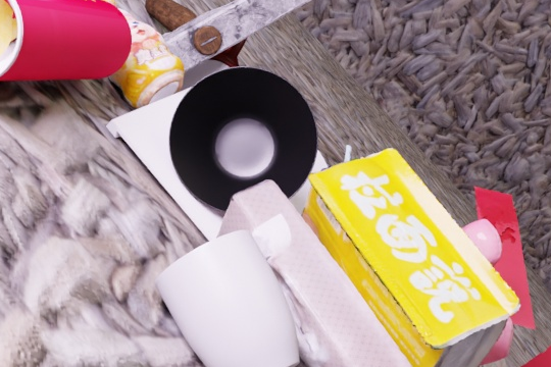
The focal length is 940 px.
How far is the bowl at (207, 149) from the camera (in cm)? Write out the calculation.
Edge pixels: (169, 140), (318, 140)
Real size ≈ 12.8 cm
Apparent size = 318 − 169 = 149 px
Depth = focal length × real size / apparent size = 940 × 12.8 / 149 = 80.8 cm
